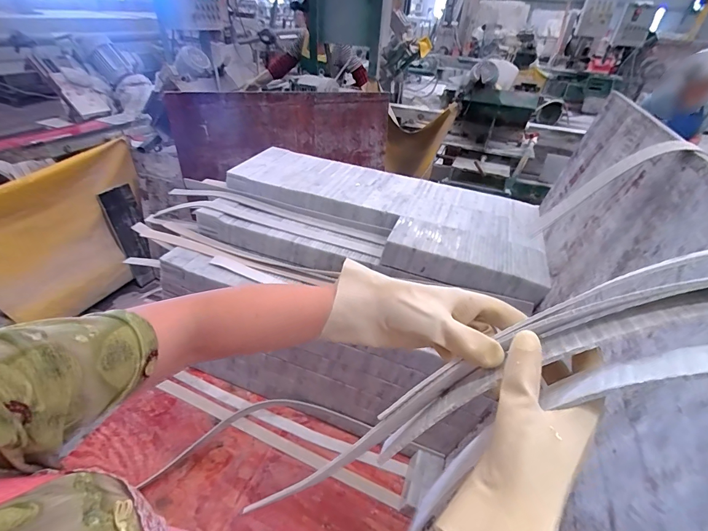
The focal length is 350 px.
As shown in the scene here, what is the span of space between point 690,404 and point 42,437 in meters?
0.542

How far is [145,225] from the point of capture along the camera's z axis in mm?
1132

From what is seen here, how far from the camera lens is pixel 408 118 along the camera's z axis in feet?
8.406

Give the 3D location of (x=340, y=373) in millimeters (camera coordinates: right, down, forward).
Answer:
(-37, 300, 974)

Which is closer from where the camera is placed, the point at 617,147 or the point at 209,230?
the point at 617,147

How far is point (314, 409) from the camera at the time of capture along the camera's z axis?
1.116 m

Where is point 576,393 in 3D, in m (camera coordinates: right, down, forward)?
(0.170, 0.098, 0.270)

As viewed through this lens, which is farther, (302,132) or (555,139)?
(555,139)

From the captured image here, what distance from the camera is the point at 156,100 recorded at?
5.121ft

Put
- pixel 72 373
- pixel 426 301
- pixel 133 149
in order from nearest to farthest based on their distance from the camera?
pixel 72 373 → pixel 426 301 → pixel 133 149

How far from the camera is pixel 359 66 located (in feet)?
8.454

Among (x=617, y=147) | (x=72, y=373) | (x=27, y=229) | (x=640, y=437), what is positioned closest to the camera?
(x=72, y=373)

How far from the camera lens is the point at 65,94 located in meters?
1.871

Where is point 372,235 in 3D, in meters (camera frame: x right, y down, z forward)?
(0.055, -0.088, 1.035)

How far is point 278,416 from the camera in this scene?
1.142m

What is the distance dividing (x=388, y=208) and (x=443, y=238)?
0.201m

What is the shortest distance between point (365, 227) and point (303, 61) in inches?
76.86

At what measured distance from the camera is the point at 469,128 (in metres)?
2.061

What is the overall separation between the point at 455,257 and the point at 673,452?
0.550 m

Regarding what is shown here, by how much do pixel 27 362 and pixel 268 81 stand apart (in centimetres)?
279.4

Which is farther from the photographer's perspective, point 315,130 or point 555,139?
point 555,139

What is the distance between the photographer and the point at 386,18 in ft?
6.817

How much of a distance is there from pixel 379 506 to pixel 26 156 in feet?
5.954
